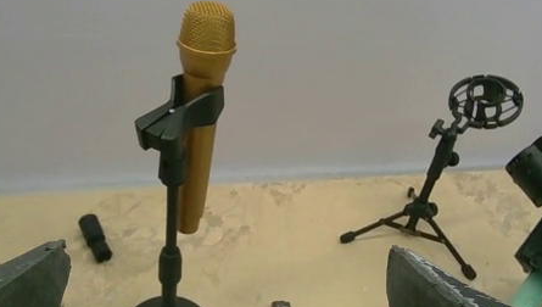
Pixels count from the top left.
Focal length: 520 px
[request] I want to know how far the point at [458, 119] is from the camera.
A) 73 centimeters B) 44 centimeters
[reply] A
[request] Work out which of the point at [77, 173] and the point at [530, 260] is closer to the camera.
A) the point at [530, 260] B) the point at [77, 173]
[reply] A
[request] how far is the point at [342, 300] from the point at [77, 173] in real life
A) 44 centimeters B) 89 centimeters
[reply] A
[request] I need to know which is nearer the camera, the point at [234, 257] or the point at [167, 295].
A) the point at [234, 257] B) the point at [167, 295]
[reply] B
